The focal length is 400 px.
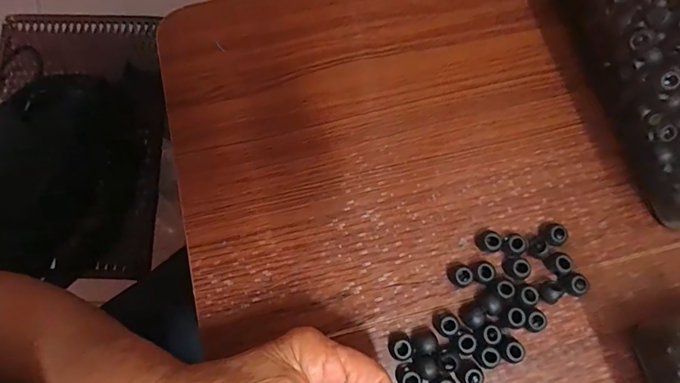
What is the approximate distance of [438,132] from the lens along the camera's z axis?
1.014 feet

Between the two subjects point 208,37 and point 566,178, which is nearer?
point 566,178

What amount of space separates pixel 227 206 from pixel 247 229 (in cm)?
2.3

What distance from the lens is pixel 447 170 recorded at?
30.2 centimetres

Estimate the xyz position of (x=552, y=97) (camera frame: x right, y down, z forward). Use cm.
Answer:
(16.8, -7.4, 31.7)

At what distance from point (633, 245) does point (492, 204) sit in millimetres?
102

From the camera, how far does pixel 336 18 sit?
333 mm

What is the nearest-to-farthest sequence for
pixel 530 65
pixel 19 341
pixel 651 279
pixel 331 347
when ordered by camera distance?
pixel 331 347 → pixel 19 341 → pixel 651 279 → pixel 530 65

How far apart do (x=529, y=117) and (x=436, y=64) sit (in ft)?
0.28

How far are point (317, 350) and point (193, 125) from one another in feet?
0.65

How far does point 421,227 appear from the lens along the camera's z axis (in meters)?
0.29

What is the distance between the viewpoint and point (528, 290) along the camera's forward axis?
270 mm

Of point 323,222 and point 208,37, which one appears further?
point 208,37

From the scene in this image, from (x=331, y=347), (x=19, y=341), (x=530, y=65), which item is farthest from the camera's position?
(x=530, y=65)

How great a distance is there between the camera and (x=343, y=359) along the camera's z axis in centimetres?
20.9

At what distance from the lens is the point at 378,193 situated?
0.974 feet

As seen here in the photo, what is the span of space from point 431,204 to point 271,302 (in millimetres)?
134

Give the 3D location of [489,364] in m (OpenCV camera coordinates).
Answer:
(0.096, 0.110, 0.257)

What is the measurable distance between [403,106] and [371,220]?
95 mm

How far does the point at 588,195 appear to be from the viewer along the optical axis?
29.5 centimetres

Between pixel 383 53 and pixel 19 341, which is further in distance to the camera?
pixel 383 53

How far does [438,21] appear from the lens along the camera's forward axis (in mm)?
335

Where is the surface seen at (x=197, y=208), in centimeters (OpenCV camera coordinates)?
(-10.5, 1.3, 29.5)
